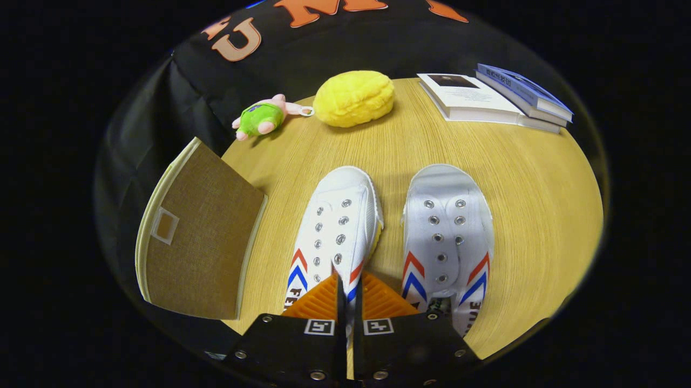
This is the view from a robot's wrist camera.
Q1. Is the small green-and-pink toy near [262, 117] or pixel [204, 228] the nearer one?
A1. Pixel [204, 228].

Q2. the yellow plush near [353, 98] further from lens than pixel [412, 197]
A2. Yes.

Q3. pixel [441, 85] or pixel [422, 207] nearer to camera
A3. Pixel [422, 207].

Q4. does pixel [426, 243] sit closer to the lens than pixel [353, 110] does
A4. Yes.

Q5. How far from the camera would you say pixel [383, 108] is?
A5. ~25.8 centimetres.

